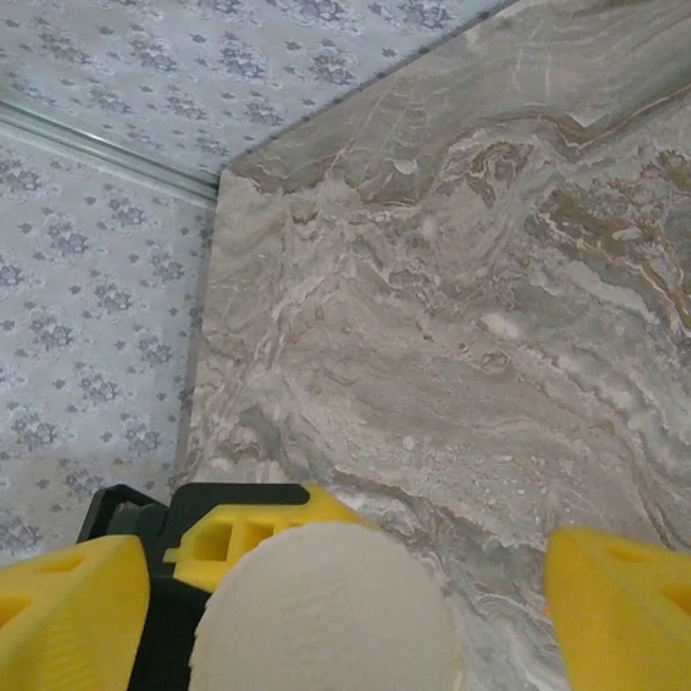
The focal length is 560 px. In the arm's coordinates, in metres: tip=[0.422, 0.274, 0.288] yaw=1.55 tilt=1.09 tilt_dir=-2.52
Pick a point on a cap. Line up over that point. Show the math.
Cap: at (326, 612)
Spot straight below the gripper: (345, 559)
Gap right in the image ≈ 0.001 m
Gap up in the image ≈ -0.007 m
Image right, in the arm's axes = (cos(yaw), sin(yaw)) = (cos(1.55), sin(1.55)) = (0.021, 1.000)
Image up, in the arm's axes = (-sin(yaw), cos(yaw)) = (-1.000, 0.021)
Move = gap right × image right + gap up × image up = 0.001 × (0.021, 1.000) + (-0.007) × (-1.000, 0.021) = (0.007, 0.001) m
Target = tip + move = (0.422, 0.274) + (0.007, 0.001) = (0.429, 0.275) m
Distance to move = √(0.007² + 0.001²) = 0.007 m
Lined up to begin with (within 0.02 m)? 0.007 < 0.02, so yes
